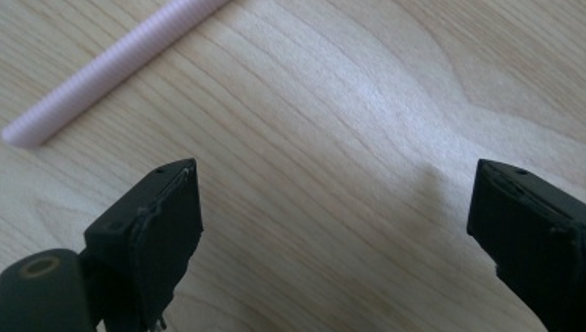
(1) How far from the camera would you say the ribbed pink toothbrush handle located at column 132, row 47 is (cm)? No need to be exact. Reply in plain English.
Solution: The camera sees the ribbed pink toothbrush handle located at column 132, row 47 at a depth of 12 cm.
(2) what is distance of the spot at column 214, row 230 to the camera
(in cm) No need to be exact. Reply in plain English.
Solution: The depth of the spot at column 214, row 230 is 12 cm.
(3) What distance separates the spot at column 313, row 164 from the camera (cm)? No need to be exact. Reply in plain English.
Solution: The range from the camera to the spot at column 313, row 164 is 12 cm.
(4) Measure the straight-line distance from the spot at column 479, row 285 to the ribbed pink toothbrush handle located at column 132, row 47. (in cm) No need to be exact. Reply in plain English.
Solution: distance from the spot at column 479, row 285 to the ribbed pink toothbrush handle located at column 132, row 47 is roughly 14 cm
